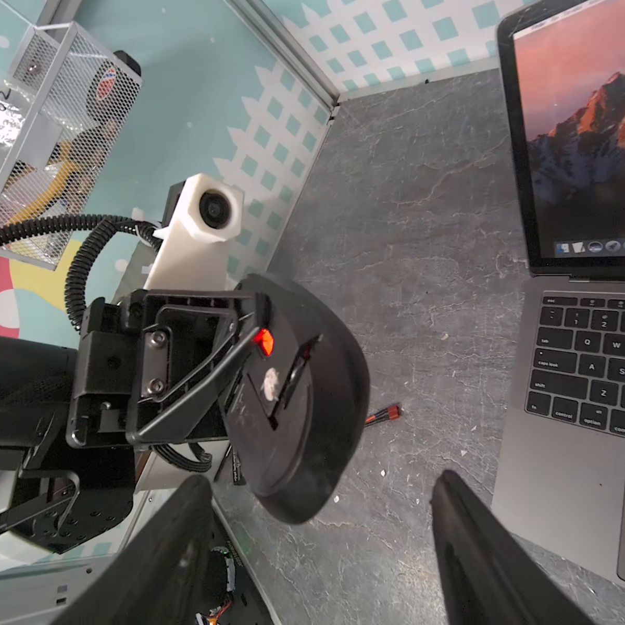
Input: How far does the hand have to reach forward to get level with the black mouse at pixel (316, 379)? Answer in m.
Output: 0.019 m
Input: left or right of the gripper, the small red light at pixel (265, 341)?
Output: left
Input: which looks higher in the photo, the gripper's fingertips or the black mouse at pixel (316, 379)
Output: the black mouse at pixel (316, 379)
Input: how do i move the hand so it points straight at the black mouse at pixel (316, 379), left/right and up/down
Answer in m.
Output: left 0.002 m / up 0.024 m
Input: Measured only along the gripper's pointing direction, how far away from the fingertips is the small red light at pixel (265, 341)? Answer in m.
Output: 0.045 m
